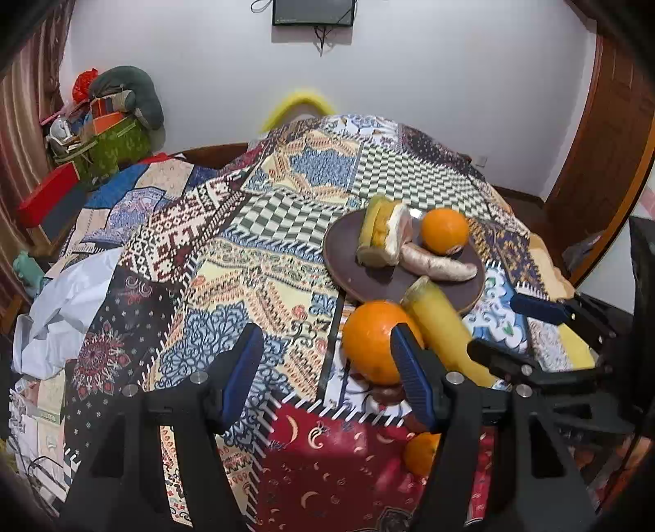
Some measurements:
Seen from the camera, the spot at pixel <204, 319> lies at a depth of twenty centimetres.
Out of the spot at pixel <194, 179> and the spot at pixel <226, 314>, closest to the camera is the spot at pixel <226, 314>.
The spot at pixel <317, 277> and the spot at pixel <473, 262> are nineteen centimetres apart.
In the comparison between the spot at pixel <495, 165> and the spot at pixel <317, 277>, the closer to the camera is the spot at pixel <317, 277>.
Of the two, the spot at pixel <217, 83> and the spot at pixel <473, 262>, the one nearest the camera is the spot at pixel <473, 262>.
The segment joining the spot at pixel <226, 314> and the spot at pixel <204, 319> has a length of two centimetres.
The spot at pixel <194, 179> and the spot at pixel <495, 165> are one hundred ninety-one centimetres apart.
